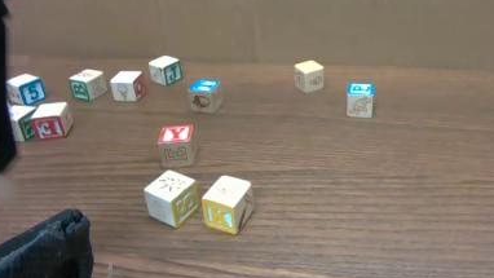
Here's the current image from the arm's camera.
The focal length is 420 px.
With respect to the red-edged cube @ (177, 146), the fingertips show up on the right side of the frame.
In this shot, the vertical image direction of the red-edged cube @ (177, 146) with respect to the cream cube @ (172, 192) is up.
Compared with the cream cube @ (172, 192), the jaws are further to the right in the image.
